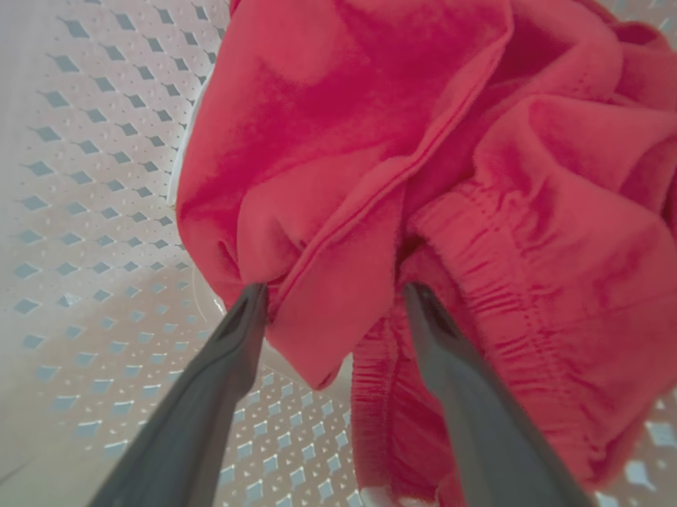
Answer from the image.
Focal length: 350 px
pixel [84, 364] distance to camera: 15.2 cm.
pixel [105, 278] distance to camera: 16.2 cm.
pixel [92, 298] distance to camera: 15.8 cm.
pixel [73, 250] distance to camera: 14.4 cm.
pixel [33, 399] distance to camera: 13.0 cm.
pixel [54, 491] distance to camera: 11.5 cm.
